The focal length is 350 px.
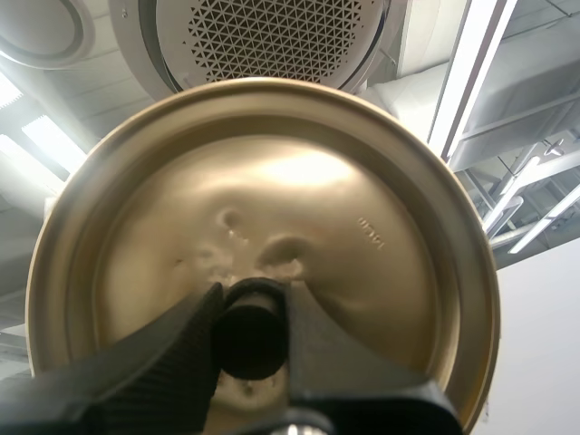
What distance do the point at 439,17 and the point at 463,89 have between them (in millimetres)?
661

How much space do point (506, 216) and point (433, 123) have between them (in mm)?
3093

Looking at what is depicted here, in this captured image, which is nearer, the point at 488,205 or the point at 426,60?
the point at 426,60

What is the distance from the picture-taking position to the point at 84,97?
2132mm

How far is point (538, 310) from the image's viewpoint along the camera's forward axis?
54.7 centimetres

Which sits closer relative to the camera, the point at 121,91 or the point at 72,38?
the point at 72,38

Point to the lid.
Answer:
(272, 199)

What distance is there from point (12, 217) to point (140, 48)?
259.2cm

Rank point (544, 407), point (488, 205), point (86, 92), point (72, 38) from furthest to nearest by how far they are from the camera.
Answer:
point (488, 205) > point (86, 92) > point (72, 38) > point (544, 407)

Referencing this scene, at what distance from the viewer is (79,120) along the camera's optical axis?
2.26 m

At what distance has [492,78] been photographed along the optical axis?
2058 mm

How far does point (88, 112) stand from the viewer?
2.23 metres

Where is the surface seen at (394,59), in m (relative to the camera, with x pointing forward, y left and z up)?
(2.385, -0.668, 1.071)

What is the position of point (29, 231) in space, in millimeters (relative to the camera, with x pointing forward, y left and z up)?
(2390, 1830, -103)

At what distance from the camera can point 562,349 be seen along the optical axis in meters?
0.52

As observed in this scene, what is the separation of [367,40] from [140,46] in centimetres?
25.7

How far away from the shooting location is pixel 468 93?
6.069ft

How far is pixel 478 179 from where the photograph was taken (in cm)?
442.4
